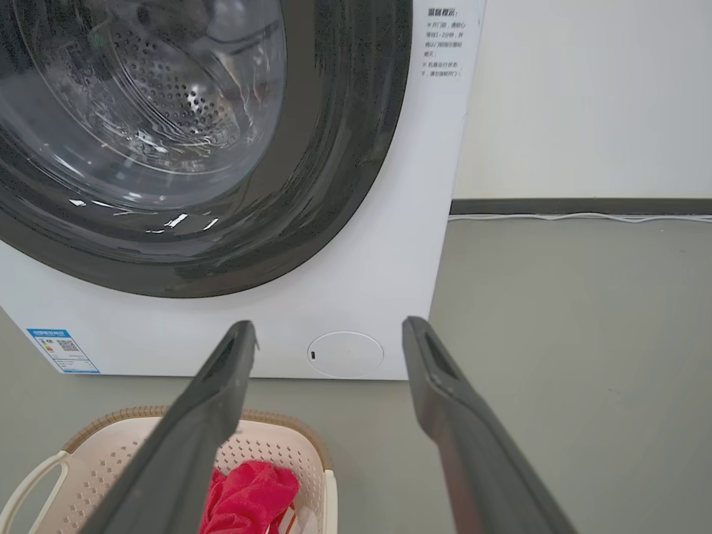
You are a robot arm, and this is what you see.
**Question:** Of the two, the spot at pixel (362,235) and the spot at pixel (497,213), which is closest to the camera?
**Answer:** the spot at pixel (362,235)

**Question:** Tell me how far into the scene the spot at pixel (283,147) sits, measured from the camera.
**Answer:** 35.5 cm

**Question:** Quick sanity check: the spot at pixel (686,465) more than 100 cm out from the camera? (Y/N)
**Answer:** N

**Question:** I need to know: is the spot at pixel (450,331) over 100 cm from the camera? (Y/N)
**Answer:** N

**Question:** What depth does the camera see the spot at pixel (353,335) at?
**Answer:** 55.0 cm

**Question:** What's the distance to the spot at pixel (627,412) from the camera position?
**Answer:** 60.8 cm

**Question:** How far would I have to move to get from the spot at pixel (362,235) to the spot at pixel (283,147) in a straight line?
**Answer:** 13.5 cm

